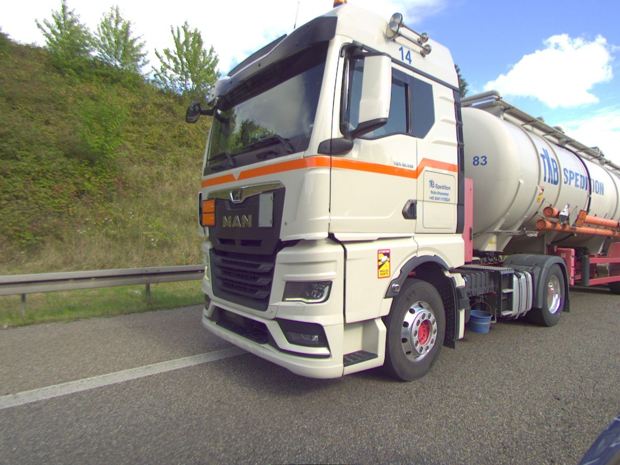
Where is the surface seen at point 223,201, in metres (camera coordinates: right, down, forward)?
(-0.96, -0.34, 4.31)

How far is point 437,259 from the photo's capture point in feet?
13.0

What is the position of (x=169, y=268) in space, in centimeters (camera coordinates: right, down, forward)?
(-280, 69, 773)

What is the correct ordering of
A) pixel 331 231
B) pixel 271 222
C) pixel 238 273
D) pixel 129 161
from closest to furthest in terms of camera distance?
pixel 331 231, pixel 271 222, pixel 238 273, pixel 129 161

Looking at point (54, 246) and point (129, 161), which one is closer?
point (54, 246)

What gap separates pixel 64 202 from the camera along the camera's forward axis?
37.0 feet

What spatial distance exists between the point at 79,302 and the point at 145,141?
10.4 m

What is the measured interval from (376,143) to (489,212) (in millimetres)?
3249

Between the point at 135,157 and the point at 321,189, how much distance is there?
15.1 metres

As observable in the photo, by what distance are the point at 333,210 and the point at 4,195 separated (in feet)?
35.2

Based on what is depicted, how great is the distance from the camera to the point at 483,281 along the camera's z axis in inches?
195

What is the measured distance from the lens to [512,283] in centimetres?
525

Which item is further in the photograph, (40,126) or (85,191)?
(40,126)

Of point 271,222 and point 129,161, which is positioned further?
point 129,161

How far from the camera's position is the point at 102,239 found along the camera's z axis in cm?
1124

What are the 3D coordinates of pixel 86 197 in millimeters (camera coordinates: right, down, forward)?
(-6901, -1055, 12024)

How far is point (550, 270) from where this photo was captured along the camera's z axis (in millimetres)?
5887

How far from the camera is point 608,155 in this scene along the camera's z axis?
975 centimetres

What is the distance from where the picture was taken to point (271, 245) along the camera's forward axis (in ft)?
11.4

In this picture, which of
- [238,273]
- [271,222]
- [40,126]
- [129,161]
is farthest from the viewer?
[129,161]

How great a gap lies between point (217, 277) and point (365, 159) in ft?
7.25

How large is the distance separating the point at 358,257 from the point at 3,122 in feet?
47.3

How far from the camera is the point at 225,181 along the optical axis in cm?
424
